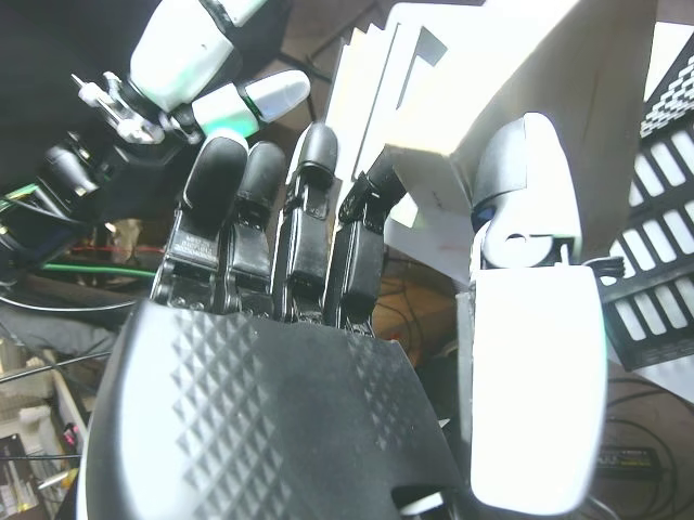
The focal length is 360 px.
Relative to the camera, pixel column 373, row 60 sits at a depth of 0.41 metres.
Relative to the camera, pixel column 420, row 315 sits at a depth of 1.06 metres.
Relative to the camera, pixel column 362, row 59 sits at a depth of 0.43 metres.
Relative to the camera, pixel column 378, row 69 sits at a depth of 0.41 metres.
The straight-line distance between pixel column 378, row 69 and pixel column 362, row 59 is 0.04 metres.
Taking depth into account, pixel column 420, row 315 and pixel column 373, row 60 are 0.75 metres apart.
